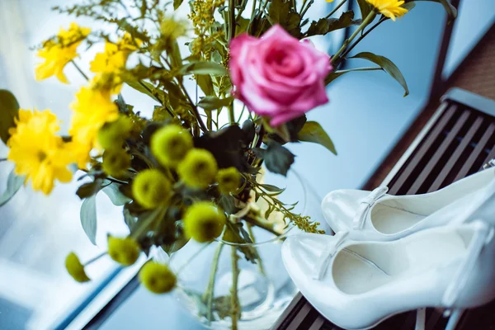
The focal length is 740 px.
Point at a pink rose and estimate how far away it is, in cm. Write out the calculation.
Location: (278, 74)
Opposite edges: (230, 53), (327, 98)
Apparent span = sqrt((327 - 230)^2 + (98 - 53)^2) = 107 px
Actual span ≈ 7.6 cm
Distance = focal length * actual span / apparent span = 740 * 7.6 / 107 = 52.6 cm
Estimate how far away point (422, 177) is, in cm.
89.0
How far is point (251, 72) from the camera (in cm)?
52.4
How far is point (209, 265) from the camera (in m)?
0.75
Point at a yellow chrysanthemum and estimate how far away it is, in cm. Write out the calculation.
Location: (39, 150)
Opposite edges: (25, 110), (51, 190)
Apparent span = sqrt((51 - 25)^2 + (190 - 110)^2) = 84 px
Actual span ≈ 6.2 cm
Distance = focal length * actual span / apparent span = 740 * 6.2 / 84 = 54.6 cm
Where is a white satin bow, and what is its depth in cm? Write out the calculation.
Location: (367, 206)
Opposite edges: (352, 227), (382, 186)
Apparent span = sqrt((382 - 352)^2 + (227 - 186)^2) = 51 px
Actual span ≈ 5.3 cm
Distance = focal length * actual span / apparent span = 740 * 5.3 / 51 = 76.9 cm
